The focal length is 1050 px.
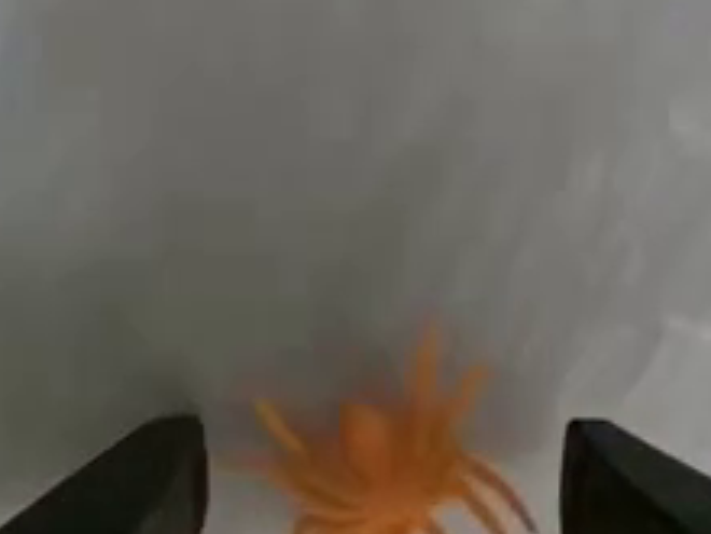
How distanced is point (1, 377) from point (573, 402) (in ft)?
0.191

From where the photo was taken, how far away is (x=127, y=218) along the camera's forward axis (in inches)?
3.80

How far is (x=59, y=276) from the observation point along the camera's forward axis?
0.097 metres

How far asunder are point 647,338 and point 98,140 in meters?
0.059

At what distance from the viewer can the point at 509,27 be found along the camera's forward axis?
0.100m

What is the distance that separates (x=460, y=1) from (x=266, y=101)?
0.020 m

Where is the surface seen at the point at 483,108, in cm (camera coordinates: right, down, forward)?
(1.2, -1.5, 10.1)

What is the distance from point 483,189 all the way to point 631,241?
17 millimetres

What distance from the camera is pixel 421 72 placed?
9.9cm

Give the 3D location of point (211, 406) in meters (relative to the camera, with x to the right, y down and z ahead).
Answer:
(-0.014, 0.014, 0.103)

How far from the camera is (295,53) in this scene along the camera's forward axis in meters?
0.096

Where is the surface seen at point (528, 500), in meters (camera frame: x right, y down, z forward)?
(0.018, 0.025, 0.114)

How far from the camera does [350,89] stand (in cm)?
9.8

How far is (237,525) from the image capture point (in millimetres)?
107

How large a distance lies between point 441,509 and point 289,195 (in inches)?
1.49

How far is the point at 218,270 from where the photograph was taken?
100 mm

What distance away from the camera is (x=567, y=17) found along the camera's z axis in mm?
100

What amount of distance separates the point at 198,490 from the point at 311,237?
1.06 inches
